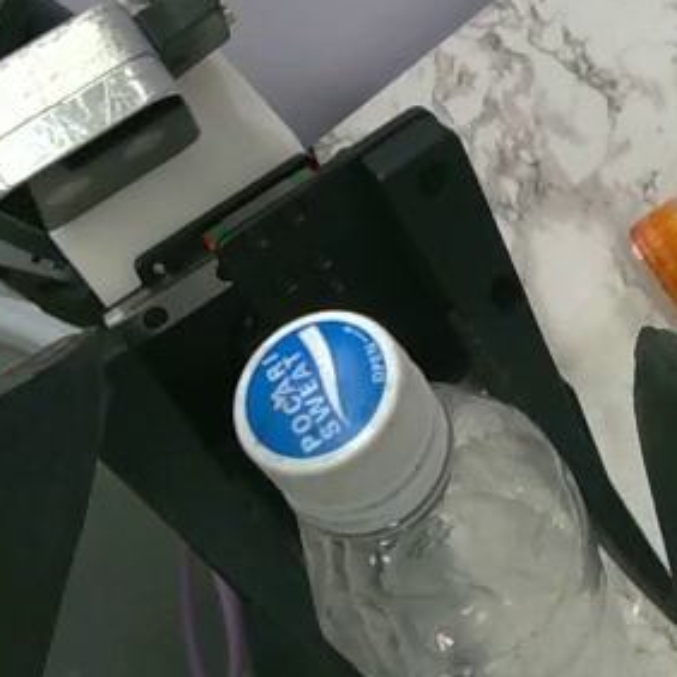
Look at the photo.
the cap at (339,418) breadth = 4 cm
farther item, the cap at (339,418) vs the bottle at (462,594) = the bottle
